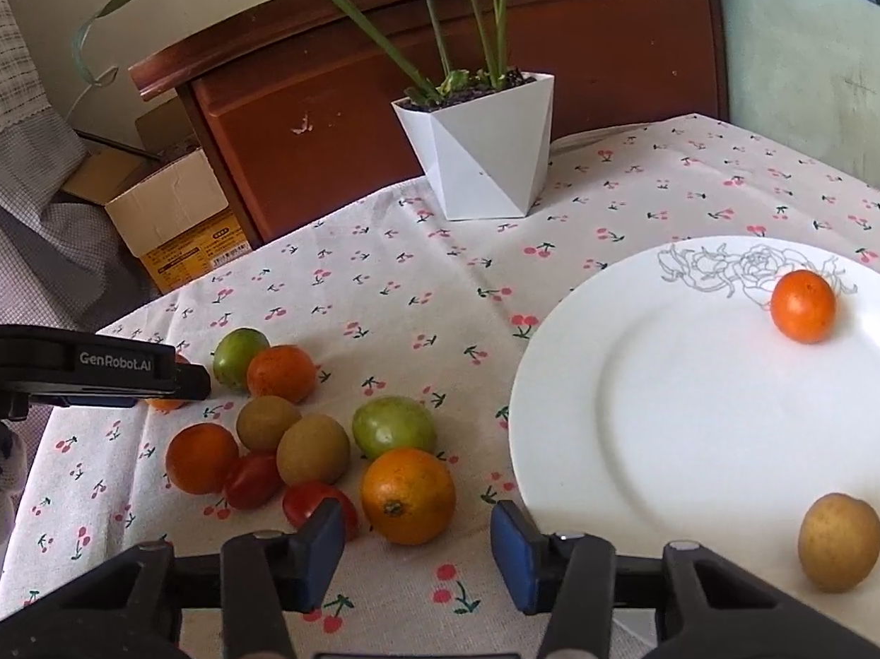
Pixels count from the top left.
<question>How much is the distance from the white plate located at (664, 414) to the large orange located at (408, 487)? No need to be exact.</question>
<answer>I'd say 9 cm.</answer>
<question>Now determine: the white plate or the white faceted planter, which is farther from the camera?</question>
<answer>The farther one is the white faceted planter.</answer>
<question>width of the large orange located at (408, 487)? No need to be exact.</question>
<answer>I'd put it at 3 cm.</answer>
